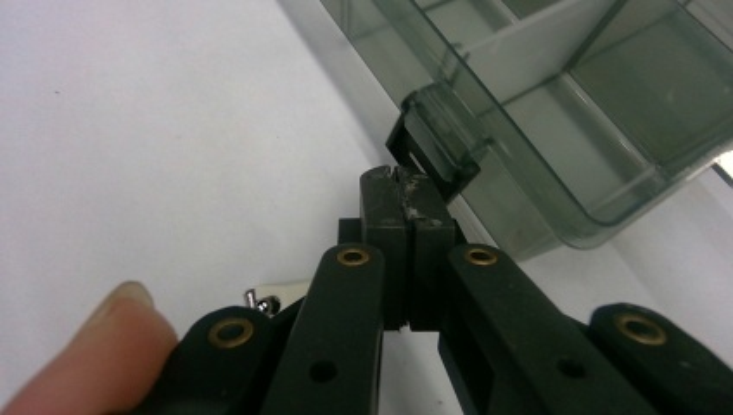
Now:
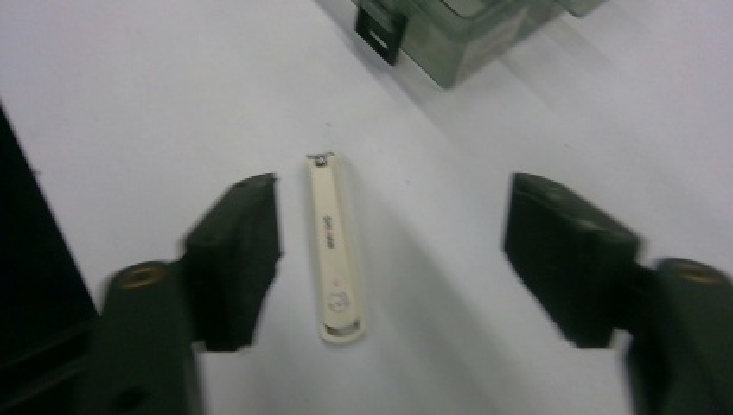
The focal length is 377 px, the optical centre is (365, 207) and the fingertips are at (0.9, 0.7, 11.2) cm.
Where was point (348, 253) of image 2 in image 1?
out of view
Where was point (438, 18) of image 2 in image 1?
[550, 205]
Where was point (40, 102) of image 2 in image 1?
out of view
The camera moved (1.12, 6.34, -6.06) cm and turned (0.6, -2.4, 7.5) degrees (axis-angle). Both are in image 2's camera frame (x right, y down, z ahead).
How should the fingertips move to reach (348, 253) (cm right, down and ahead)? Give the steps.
In image 1: out of view, so can't triangulate
Depth by eye ~ 13.7 cm
Right of the camera = (x - centre x) * depth / focal length = (348 - 365) * 13.7 / 377 = -0.6 cm
Down from the camera = (y - centre y) * depth / focal length = (253 - 207) * 13.7 / 377 = 1.7 cm
From the fingertips = (right, down, depth) - fingertips = (-0.6, 1.7, 13.7) - (0.9, 0.7, 11.2) = (-1.5, 1.0, 2.5) cm
Between the fingers? no
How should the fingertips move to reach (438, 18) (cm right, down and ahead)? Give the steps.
In image 1: (550, 205)
Lens distortion: small
With the camera's turn undone = (550, 205) rotated by (-0.6, 2.4, -7.5) degrees = (568, 183)
Shift in y = 183 - 18 = 165 px
Pixels from centre = 183 - 207 = -24 px
Depth = (focal length * move down - pixels from centre * move ahead) / shift = (377 * 6.34 - (-24) * (-6.06)) / 165 = (2390.18 - 145.44) / 165 = 2244.74 / 165 = 13.6 cm
Right of the camera = (x - centre x) * depth / focal length = (438 - 365) * 13.6 / 377 = 2.6 cm
Down from the camera = (y - centre y) * depth / focal length = (18 - 207) * 13.6 / 377 = -6.8 cm
From the fingertips = (right, down, depth) - fingertips = (2.6, -6.8, 13.6) - (0.9, 0.7, 11.2) = (1.7, -7.5, 2.4) cm
Between the fingers? no
